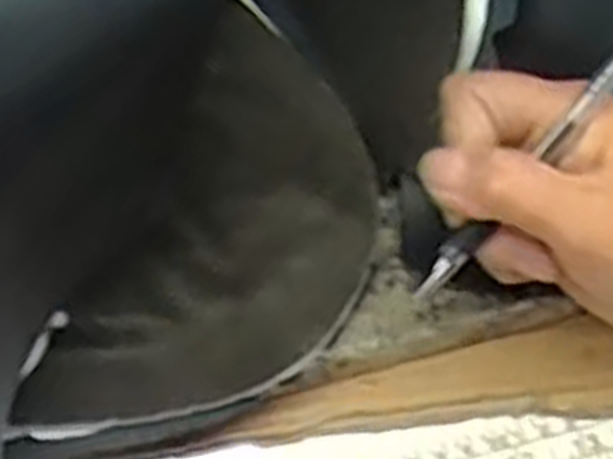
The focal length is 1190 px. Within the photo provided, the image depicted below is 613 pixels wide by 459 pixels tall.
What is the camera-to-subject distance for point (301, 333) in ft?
1.45

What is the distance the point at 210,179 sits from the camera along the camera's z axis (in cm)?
43.4

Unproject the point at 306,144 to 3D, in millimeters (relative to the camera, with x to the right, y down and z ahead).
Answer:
(0, -32, 441)

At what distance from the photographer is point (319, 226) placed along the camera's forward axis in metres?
0.44

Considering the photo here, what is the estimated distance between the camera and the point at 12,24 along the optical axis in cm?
32.9

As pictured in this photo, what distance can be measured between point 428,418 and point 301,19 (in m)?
0.16

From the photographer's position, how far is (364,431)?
454 millimetres

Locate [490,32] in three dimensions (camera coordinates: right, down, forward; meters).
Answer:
(0.067, -0.071, 0.427)

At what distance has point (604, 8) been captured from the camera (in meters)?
0.45

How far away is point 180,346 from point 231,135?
7.9 cm

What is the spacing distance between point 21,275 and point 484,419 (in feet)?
0.59

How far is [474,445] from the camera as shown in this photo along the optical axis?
0.45 metres

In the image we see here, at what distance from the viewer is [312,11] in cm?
44.2

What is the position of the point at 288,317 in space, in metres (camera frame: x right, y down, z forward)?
(-0.006, 0.032, 0.440)

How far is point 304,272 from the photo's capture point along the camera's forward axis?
17.41 inches
